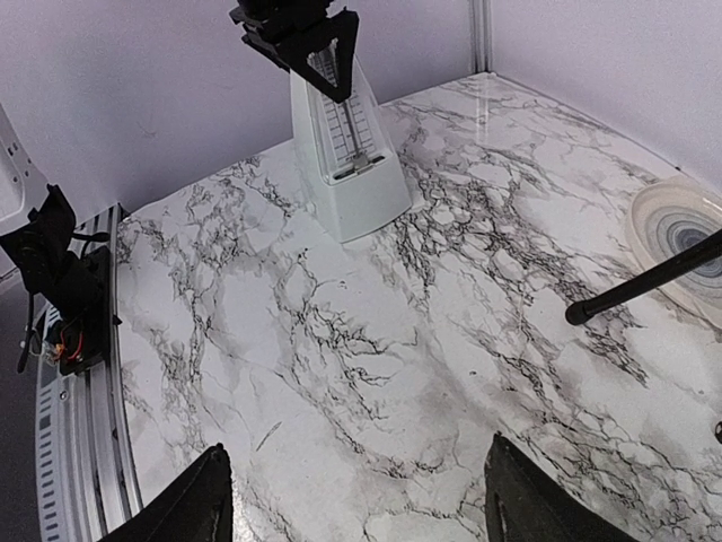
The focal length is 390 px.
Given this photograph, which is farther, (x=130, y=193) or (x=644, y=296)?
(x=130, y=193)

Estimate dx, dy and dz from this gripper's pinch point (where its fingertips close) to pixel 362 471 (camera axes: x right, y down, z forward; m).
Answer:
(0.006, 0.086, 0.146)

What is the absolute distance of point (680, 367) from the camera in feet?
0.76

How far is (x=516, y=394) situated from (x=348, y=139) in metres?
0.26

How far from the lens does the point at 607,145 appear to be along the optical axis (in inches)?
17.42

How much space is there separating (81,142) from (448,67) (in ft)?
2.19

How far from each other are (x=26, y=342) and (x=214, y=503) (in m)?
0.48

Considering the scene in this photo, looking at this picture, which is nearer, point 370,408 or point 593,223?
point 370,408

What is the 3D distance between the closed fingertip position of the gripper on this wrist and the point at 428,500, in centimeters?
16.6

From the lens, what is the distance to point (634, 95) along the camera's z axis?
16.89 inches

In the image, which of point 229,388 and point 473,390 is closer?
point 473,390

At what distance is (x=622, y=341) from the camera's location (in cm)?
26.2

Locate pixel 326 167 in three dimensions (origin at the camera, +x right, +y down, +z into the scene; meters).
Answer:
(-0.024, -0.094, 0.354)

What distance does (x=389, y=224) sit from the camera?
0.40m

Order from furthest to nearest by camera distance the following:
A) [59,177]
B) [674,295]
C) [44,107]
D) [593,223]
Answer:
[59,177], [44,107], [593,223], [674,295]

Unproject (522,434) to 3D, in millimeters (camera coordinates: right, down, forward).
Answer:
(118, 114, 235)

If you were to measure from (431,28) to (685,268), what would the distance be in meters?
0.63

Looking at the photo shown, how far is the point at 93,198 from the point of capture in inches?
21.12

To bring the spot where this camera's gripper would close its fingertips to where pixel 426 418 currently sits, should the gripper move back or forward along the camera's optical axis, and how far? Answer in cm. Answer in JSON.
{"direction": "forward", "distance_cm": 16.5}

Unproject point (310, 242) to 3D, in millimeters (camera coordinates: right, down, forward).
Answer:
(-43, -27, 404)

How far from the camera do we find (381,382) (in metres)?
0.28

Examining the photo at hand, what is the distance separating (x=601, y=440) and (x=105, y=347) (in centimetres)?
45.1

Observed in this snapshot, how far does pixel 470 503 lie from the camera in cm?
21.1

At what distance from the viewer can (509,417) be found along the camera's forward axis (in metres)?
0.25

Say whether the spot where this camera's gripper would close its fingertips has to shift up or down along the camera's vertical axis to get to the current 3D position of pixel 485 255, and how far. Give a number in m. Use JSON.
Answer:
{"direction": "up", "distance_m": 0.064}

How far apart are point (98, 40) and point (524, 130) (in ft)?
2.03

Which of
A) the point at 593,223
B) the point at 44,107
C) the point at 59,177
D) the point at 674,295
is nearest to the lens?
the point at 674,295
